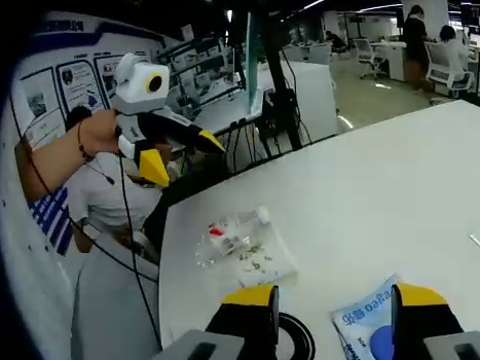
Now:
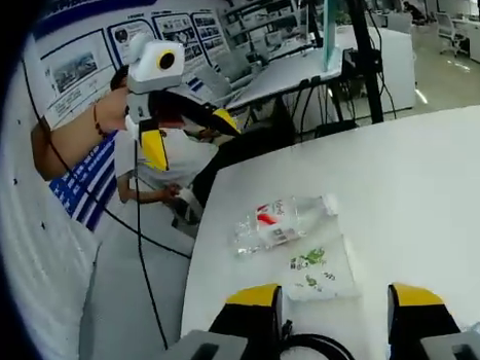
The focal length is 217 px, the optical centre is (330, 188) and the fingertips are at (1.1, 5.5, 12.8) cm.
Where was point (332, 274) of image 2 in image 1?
[272, 262]
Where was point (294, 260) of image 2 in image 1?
[241, 255]
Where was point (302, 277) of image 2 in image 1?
[250, 267]
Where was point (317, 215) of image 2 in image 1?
[254, 224]
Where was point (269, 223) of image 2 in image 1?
[219, 234]
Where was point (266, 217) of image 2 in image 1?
[216, 230]
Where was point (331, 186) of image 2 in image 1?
[263, 204]
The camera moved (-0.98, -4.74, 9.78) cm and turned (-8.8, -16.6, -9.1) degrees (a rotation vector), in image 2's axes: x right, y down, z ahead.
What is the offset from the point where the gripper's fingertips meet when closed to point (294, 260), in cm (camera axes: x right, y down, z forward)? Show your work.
Match in image 1: (241, 255)
Lens distortion: noticeable, but triangulation still works here
With the camera's turn undone = (241, 255) rotated by (8.8, 16.6, 9.1) degrees = (304, 208)
Shift in y = 208 - 260 = -52 px
Pixels from centre = 208 - 188 = 20 px
Depth = (focal length * move down - pixels from centre * move ahead) / shift = (217 * (-4.74) - 20 * 9.78) / (-52) = (-1028.58 - 195.6) / (-52) = -1224.18 / (-52) = 23.5 cm
Right of the camera ≈ -4.1 cm
Down from the camera ≈ 8.3 cm
Offset = (right, down, depth) - fingertips = (-4.1, 8.3, 23.5) - (1.1, 5.5, 12.8) = (-5.2, 2.8, 10.7) cm
Between the fingers? no
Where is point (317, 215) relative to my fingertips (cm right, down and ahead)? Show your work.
Match in image 1: (254, 224)
Lens distortion: small
With the camera's turn undone = (254, 224) rotated by (8.8, 16.6, 9.1) degrees = (318, 182)
Shift in y = 182 - 215 = -33 px
Pixels from centre = 182 - 188 = -6 px
Depth = (focal length * move down - pixels from centre * move ahead) / shift = (217 * (-4.74) - (-6) * 9.78) / (-33) = (-1028.58 - (-58.68)) / (-33) = -969.9 / (-33) = 29.4 cm
Right of the camera = (x - centre x) * depth / focal length = (317 - 330) * 29.4 / 217 = -1.8 cm
Down from the camera = (y - centre y) * depth / focal length = (215 - 188) * 29.4 / 217 = 3.7 cm
Offset = (right, down, depth) - fingertips = (-1.8, 3.7, 29.4) - (1.1, 5.5, 12.8) = (-2.9, -1.8, 16.6) cm
Between the fingers? no
